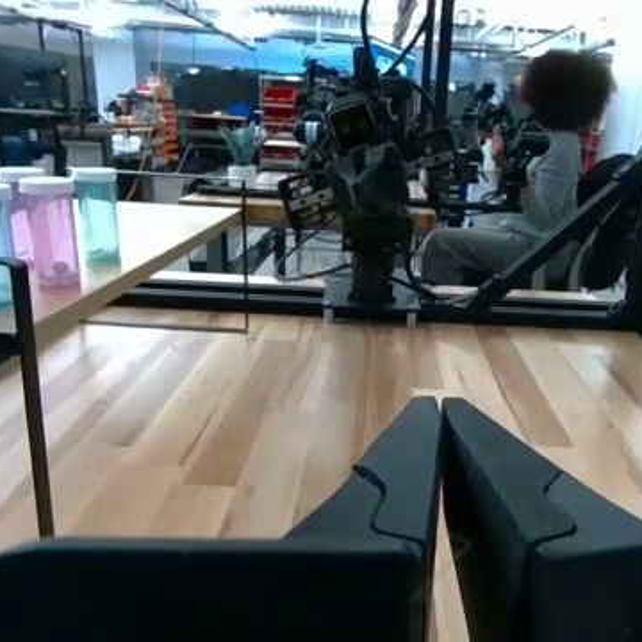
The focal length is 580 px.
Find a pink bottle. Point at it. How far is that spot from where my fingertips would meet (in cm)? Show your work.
Where the fingertips would meet: at (449, 426), depth ≈ 11.0 cm
Pink bottle: at (45, 189), depth ≈ 30.9 cm
Ahead = object depth - fingertip depth = 30.9 - 11.0 = 19.9 cm
Right of the fingertips ≈ -19.9 cm
Down from the fingertips ≈ -9.2 cm
Straight-line distance = √(ahead² + right² + down²) = √(19.9² + (-19.9)² + (-9.2)²) = 29.6 cm
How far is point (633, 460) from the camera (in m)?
0.464
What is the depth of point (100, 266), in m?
0.376
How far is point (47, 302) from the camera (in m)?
0.306
